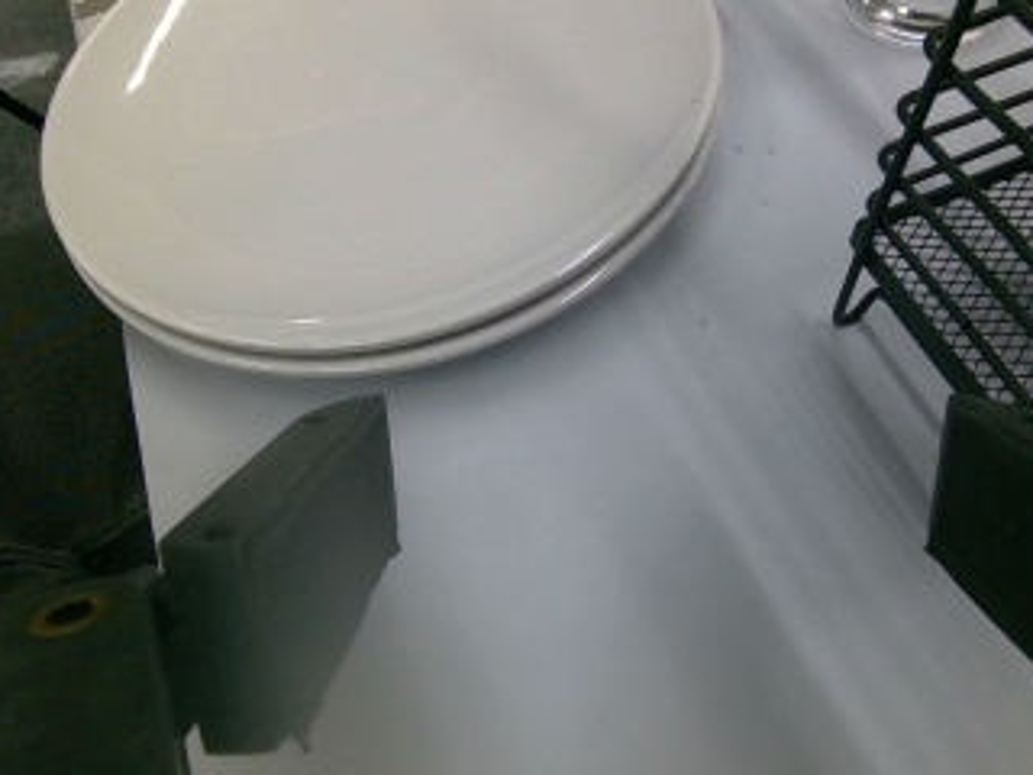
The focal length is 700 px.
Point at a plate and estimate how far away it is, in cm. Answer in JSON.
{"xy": [347, 169], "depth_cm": 21.3}
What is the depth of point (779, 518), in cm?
16.1
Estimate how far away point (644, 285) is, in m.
0.194
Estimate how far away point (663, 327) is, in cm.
18.7
